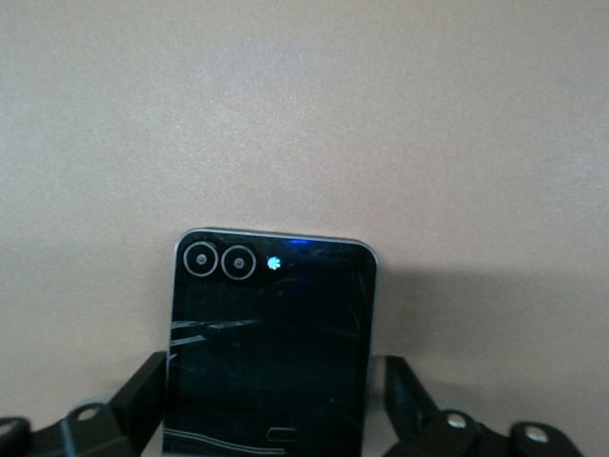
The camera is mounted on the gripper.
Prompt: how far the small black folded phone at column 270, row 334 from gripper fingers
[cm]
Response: 3.8 cm

